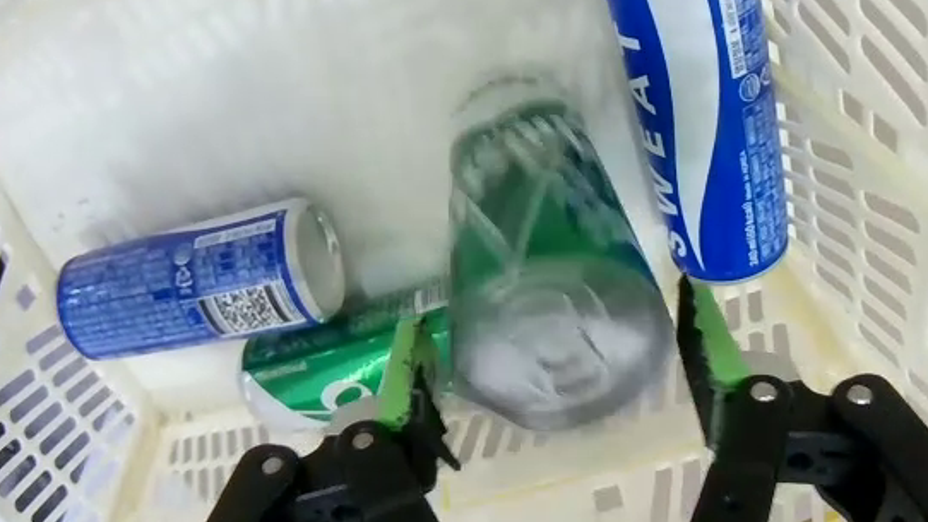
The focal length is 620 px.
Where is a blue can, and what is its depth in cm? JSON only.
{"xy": [699, 100], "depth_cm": 20.2}
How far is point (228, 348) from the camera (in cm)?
29.1
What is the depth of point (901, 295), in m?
0.165
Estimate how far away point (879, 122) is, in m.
0.153
